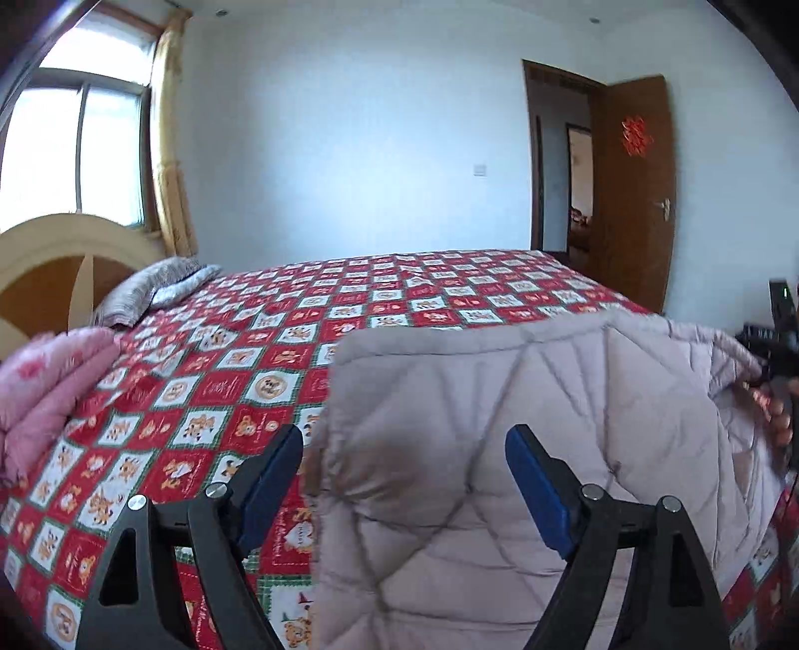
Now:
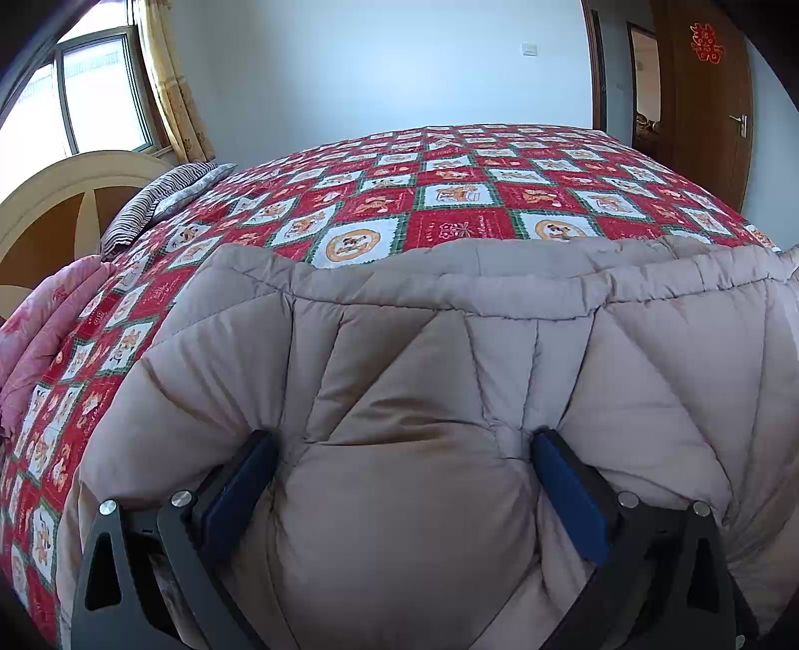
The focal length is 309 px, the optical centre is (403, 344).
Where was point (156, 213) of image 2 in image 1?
[155, 301]
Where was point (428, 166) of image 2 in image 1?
[414, 306]
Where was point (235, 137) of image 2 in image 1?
[215, 235]
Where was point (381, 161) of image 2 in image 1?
[374, 297]
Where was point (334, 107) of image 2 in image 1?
[307, 221]
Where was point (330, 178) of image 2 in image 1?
[338, 309]
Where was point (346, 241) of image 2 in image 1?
hidden
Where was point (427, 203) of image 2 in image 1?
hidden
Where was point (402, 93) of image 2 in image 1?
[367, 212]
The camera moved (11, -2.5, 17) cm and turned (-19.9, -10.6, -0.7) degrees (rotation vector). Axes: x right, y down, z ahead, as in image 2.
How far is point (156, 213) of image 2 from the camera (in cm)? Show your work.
Same point in image 1: (155, 301)
Lens distortion: too large to triangulate
Depth ≈ 74.0 cm
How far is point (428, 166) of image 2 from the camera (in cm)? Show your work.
Same point in image 1: (414, 306)
Lens distortion: too large to triangulate
Depth ≈ 44.3 cm
